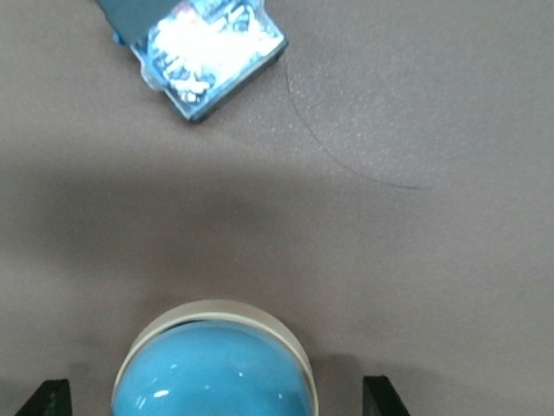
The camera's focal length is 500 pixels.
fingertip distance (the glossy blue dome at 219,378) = 4.0 cm.
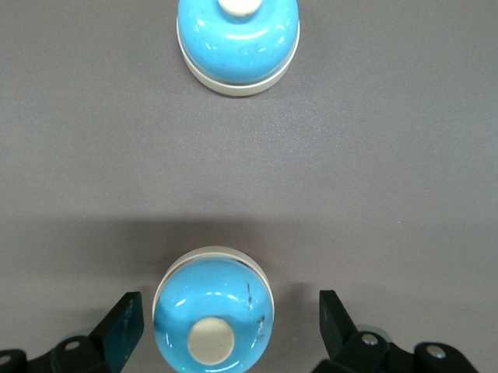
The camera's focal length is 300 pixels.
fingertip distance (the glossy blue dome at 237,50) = 12.5 cm.
